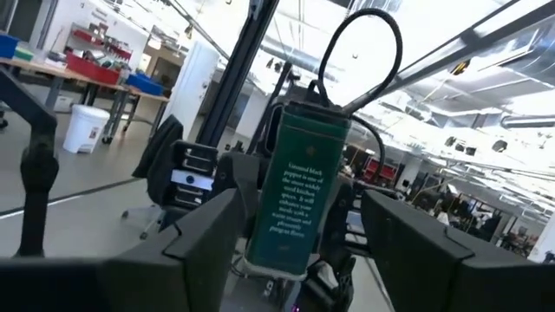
forward end effector travel left to the dark green box at 298,191: 0.8 inches
